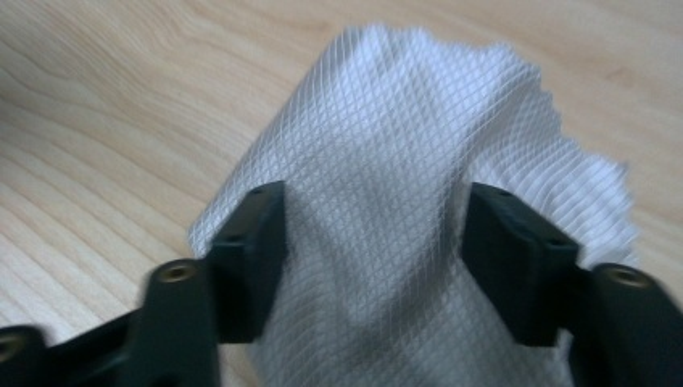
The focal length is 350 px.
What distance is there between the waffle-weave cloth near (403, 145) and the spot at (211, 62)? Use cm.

roughly 10.7 centimetres

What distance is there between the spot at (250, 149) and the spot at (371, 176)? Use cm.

roughly 3.8 centimetres

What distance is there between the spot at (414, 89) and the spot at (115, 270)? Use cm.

roughly 10.8 centimetres

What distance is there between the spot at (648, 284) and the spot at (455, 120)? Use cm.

roughly 5.4 centimetres

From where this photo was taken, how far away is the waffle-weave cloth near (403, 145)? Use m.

roughly 0.093 metres

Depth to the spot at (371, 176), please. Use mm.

roughly 92 millimetres

